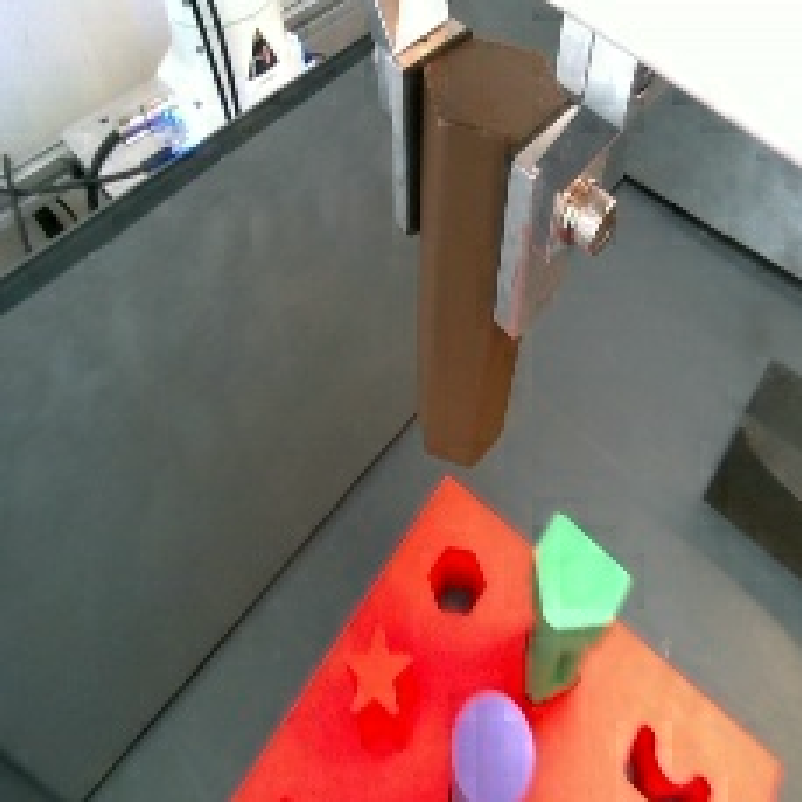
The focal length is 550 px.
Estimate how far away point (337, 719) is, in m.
0.313
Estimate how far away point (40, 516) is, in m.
0.325
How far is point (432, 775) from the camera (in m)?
0.298
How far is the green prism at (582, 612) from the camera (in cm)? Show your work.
True span: about 3.3 cm
Opposite edges: (538, 608), (615, 615)
Apparent span = sqrt((615 - 538)^2 + (615 - 608)^2) = 77 px
Depth = focal length * true span / apparent span = 550 * 3.3 / 77 = 23.6 cm
